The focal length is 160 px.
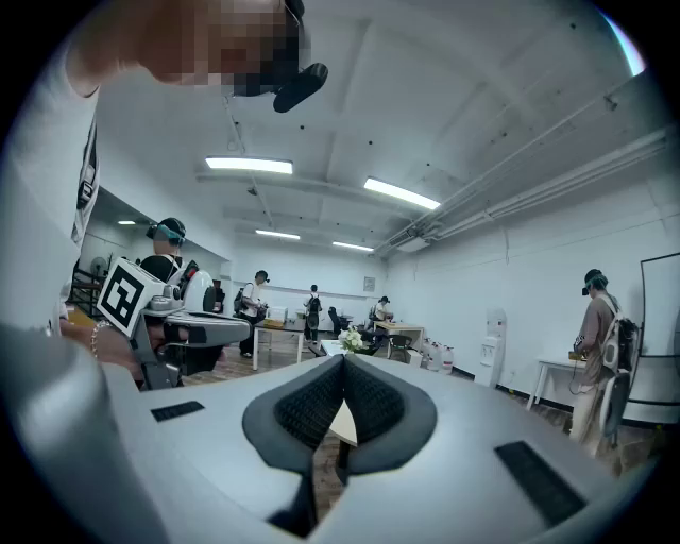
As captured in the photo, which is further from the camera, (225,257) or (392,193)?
(225,257)

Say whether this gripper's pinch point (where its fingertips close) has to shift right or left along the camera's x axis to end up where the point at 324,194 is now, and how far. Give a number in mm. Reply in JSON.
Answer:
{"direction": "left", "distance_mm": 399}

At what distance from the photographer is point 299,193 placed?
3511mm

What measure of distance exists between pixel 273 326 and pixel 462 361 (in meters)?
3.677

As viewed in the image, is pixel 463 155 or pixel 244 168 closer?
pixel 244 168

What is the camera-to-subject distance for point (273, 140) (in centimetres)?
214.7

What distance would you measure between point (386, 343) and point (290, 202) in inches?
196.04

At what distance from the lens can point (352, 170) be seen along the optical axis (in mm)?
2820

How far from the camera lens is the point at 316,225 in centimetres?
476.2

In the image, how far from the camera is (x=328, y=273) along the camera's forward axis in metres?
6.089

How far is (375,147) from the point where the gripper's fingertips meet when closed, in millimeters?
3165

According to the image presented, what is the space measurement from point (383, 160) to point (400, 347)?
377.2 centimetres

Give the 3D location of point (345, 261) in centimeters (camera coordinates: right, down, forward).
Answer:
(8.1, -59.5, 626.6)

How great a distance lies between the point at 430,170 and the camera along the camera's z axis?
252.0 cm

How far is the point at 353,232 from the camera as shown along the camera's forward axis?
4.989 m

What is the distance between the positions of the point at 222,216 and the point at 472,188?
250.70 inches

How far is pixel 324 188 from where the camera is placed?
318.8 cm

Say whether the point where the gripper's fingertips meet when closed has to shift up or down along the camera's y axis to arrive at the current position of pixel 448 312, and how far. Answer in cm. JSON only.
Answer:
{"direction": "down", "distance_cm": 75.4}

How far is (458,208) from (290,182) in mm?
3673

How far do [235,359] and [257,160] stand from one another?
3.312 metres

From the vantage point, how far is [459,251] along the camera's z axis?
10.469 ft

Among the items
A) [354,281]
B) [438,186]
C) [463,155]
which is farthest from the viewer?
[354,281]

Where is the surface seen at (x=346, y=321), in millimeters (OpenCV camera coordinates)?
(102, 1446, 5164)

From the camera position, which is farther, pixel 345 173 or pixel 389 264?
pixel 389 264

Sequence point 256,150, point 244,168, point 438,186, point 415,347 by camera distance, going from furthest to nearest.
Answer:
point 415,347, point 438,186, point 256,150, point 244,168

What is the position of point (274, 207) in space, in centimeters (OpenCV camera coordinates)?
(-192.2, -193.4, 408.7)

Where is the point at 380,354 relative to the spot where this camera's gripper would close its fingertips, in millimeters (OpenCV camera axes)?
(988, 1991, 3880)
